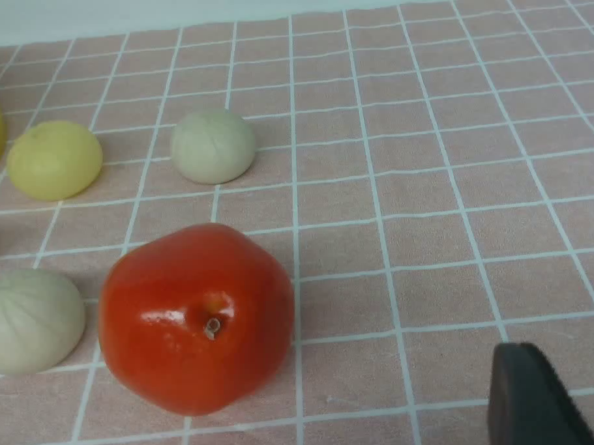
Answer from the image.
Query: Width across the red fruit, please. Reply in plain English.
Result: Just about 76 millimetres.
